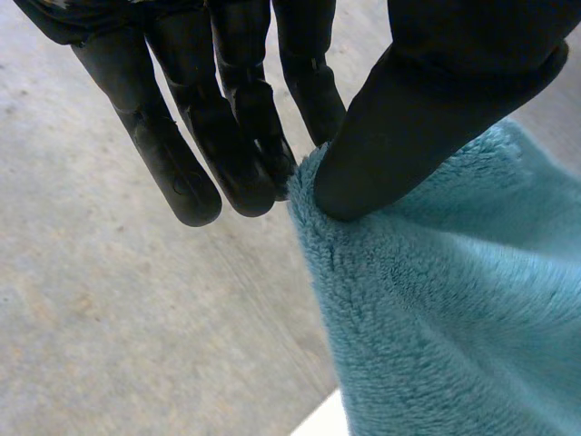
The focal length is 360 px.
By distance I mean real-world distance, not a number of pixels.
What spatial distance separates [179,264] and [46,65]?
45.3 centimetres

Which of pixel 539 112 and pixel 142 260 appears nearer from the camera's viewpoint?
pixel 142 260

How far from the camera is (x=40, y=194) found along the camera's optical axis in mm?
619

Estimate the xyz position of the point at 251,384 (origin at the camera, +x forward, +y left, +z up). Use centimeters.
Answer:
(65.6, 7.5, -30.3)

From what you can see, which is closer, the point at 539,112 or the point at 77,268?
the point at 77,268

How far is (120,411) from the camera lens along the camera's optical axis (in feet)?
1.923

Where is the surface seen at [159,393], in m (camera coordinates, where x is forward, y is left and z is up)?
(0.609, 0.227, -0.297)

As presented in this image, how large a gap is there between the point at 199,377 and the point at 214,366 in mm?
32

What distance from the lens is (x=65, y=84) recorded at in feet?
2.196

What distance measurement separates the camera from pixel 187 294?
0.655 m

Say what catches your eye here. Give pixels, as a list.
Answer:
- towel (436,310)

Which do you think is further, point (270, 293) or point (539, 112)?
point (539, 112)

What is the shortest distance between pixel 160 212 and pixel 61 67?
1.102 feet

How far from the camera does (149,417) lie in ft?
1.958

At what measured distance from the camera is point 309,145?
792 millimetres

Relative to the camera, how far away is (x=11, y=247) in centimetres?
59.0

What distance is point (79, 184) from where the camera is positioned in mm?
640

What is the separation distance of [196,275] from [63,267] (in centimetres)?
22.3
